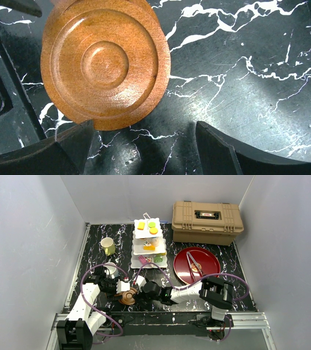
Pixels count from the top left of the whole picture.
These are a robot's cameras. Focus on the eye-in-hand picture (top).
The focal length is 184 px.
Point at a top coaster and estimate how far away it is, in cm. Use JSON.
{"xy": [104, 63], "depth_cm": 15.6}
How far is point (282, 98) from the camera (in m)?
0.164
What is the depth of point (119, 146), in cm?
17.2
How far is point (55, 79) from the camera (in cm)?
15.2
